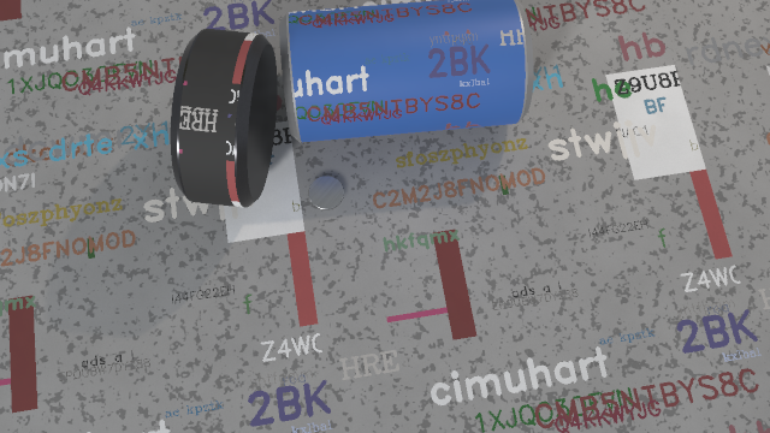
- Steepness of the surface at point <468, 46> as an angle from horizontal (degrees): 13°
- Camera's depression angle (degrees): 72°
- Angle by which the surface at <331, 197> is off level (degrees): 1°
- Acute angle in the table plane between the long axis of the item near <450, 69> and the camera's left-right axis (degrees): 6°
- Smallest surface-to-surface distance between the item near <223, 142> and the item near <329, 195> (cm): 2.3 centimeters
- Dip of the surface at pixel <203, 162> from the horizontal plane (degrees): 53°
